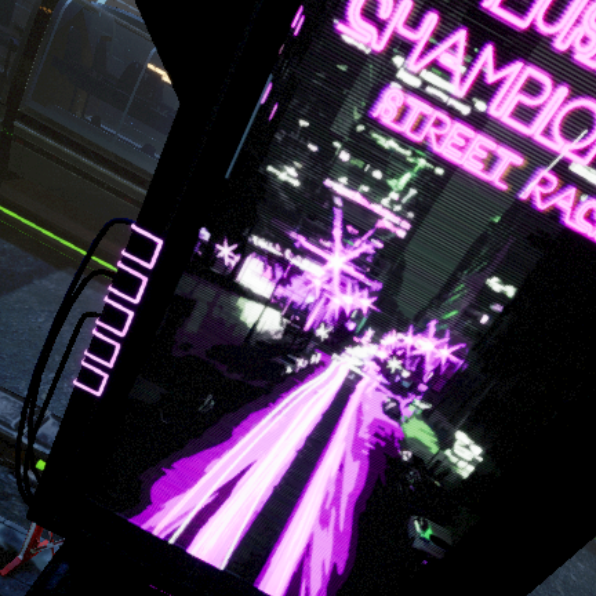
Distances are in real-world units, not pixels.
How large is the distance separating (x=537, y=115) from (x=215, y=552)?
2.13 meters

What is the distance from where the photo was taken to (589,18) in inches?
48.8

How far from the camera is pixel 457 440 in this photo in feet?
5.52

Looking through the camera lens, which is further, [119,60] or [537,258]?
[119,60]

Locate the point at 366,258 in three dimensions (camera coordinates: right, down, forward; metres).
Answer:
(0.22, -0.13, 1.50)

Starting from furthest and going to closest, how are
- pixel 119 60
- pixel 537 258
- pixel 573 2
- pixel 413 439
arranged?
1. pixel 119 60
2. pixel 413 439
3. pixel 537 258
4. pixel 573 2

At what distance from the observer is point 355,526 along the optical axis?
1.86 meters

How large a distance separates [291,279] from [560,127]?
911mm

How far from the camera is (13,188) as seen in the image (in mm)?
13281

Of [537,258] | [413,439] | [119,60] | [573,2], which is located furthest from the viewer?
[119,60]

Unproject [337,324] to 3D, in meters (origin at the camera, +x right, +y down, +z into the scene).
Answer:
(0.14, 0.10, 1.59)

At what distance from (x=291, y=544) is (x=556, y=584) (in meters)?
11.7

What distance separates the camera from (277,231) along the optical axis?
1.50 m

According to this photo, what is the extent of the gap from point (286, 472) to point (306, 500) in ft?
0.52

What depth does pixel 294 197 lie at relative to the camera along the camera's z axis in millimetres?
1463

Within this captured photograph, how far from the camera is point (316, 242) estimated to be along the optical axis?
150cm

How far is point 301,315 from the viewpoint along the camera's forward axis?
1589 mm

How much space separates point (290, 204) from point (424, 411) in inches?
35.5

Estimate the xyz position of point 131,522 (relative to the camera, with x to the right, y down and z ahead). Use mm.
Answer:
(-780, 1049, 1992)

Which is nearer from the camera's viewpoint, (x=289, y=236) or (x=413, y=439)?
(x=289, y=236)

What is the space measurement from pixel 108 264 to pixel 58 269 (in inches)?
54.5

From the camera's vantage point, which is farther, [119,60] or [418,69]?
[119,60]

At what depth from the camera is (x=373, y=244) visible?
148cm
